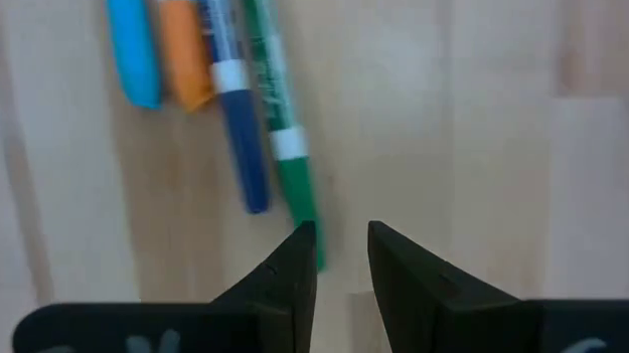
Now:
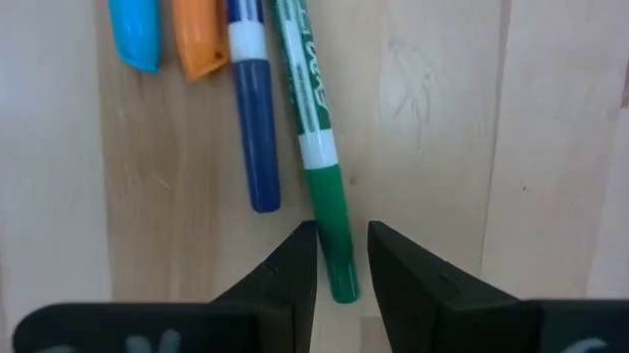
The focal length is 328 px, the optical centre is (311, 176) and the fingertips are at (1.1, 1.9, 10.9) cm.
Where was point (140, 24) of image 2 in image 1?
[141, 71]
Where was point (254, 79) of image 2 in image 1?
[238, 107]
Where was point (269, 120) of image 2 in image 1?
[253, 139]
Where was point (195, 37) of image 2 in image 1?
[187, 76]
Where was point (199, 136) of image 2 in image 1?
[199, 155]
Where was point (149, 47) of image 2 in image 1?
[149, 88]
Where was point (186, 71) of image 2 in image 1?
[184, 104]
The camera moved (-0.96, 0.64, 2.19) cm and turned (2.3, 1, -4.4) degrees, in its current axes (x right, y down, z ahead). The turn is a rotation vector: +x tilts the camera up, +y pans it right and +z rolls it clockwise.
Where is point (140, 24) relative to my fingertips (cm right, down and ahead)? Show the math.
Same point in image 1: (141, 71)
Lens distortion: small
Without the rotation = (141, 71) rotated by (-2.3, -1, 4.4) degrees = (144, 72)
Disparity in y = 72 - 24 = 48 px
Pixels from centre = 72 - 176 = -104 px
Depth = (focal length * move down - pixels from centre * move ahead) / disparity = (328 * 0.64 - (-104) * 2.19) / 48 = (209.92 - (-227.76)) / 48 = 437.68 / 48 = 9.1 cm
Right of the camera = (x - centre x) * depth / focal length = (140 - 311) * 9.1 / 328 = -4.7 cm
Down from the camera = (y - centre y) * depth / focal length = (24 - 176) * 9.1 / 328 = -4.2 cm
Offset = (right, down, depth) - fingertips = (-4.7, -4.2, 9.1) - (1.1, 1.9, 10.9) = (-5.8, -6.1, -1.8) cm
If I closed now, would that point be between the fingertips? no
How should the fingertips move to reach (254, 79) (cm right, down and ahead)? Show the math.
Same point in image 1: (238, 107)
Lens distortion: small
Without the rotation = (238, 107) rotated by (-2.3, -1, 4.4) degrees = (238, 115)
Disparity in y = 115 - 79 = 36 px
Pixels from centre = 115 - 176 = -61 px
Depth = (focal length * move down - pixels from centre * move ahead) / disparity = (328 * 0.64 - (-61) * 2.19) / 36 = (209.92 - (-133.59)) / 36 = 343.51 / 36 = 9.5 cm
Right of the camera = (x - centre x) * depth / focal length = (254 - 311) * 9.5 / 328 = -1.7 cm
Down from the camera = (y - centre y) * depth / focal length = (79 - 176) * 9.5 / 328 = -2.8 cm
Offset = (right, down, depth) - fingertips = (-1.7, -2.8, 9.5) - (1.1, 1.9, 10.9) = (-2.8, -4.7, -1.4) cm
If I closed now, would that point be between the fingertips? no
